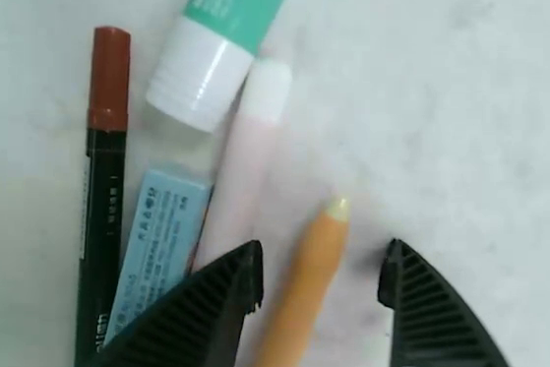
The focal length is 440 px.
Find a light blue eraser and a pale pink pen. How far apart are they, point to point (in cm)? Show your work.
Light blue eraser: at (152, 237), depth ≈ 13.2 cm
Pale pink pen: at (241, 174), depth ≈ 13.1 cm
Difference in the image plane ≈ 3.2 cm
Depth difference = 13.2 - 13.1 = 0.1 cm
Straight-line distance = √(difference in the image plane² + depth difference²) = √(3.2² + 0.1²) = 3.2 cm
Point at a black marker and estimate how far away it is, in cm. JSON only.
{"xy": [99, 213], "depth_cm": 13.5}
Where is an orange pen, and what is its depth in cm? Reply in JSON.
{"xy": [300, 322], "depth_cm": 13.9}
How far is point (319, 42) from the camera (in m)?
0.13
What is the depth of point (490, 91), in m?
0.13
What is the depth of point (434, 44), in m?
0.13
